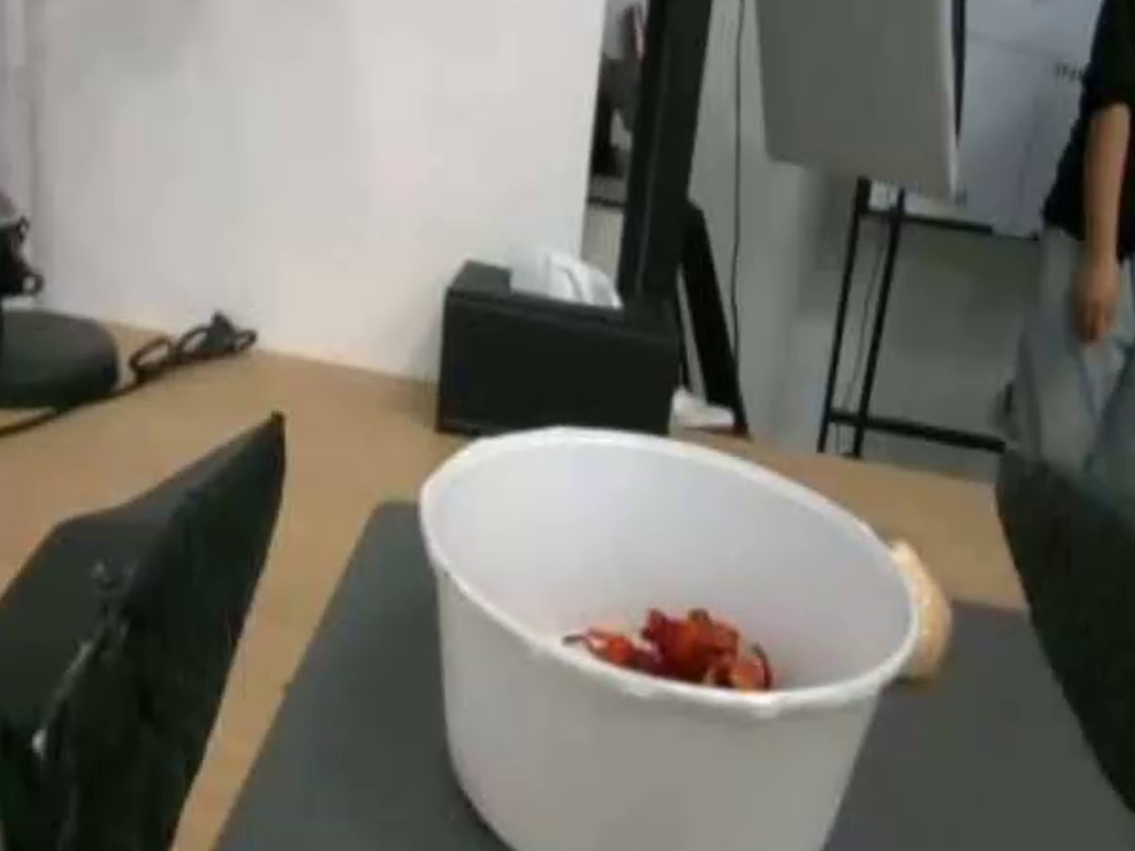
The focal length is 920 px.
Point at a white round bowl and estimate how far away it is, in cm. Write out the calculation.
Position in the image: (664, 796)
Edges: (436, 573), (856, 763)
Apparent span = √((856 - 436)² + (763 - 573)²) = 461 px
Actual span ≈ 18.1 cm
Depth = focal length · actual span / apparent span = 920 · 18.1 / 461 = 36.1 cm
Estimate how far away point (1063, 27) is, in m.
2.64
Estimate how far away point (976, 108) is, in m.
2.70
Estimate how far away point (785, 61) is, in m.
1.97
